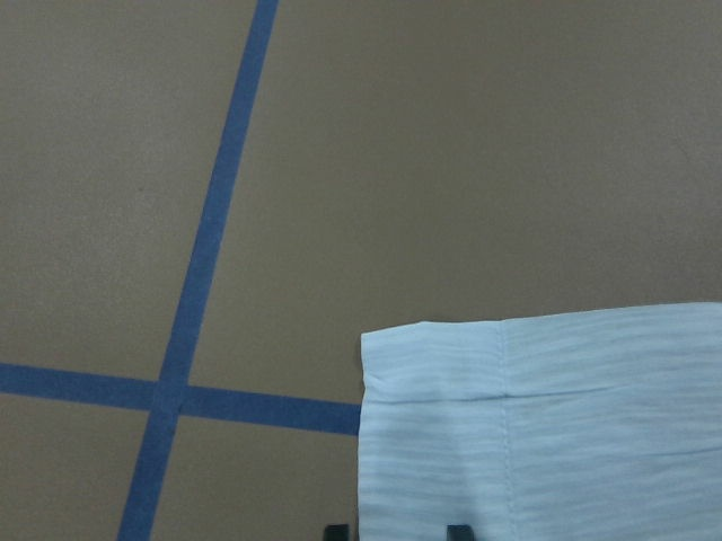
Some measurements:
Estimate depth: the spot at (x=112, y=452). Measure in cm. 16.9cm.
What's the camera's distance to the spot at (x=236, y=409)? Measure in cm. 17.4cm.
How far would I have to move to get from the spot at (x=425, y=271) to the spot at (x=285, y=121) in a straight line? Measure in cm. 8.8cm.
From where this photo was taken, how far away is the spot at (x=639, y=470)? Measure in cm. 16.4cm.
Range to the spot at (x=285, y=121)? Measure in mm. 220mm.
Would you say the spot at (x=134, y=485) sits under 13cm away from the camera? No.
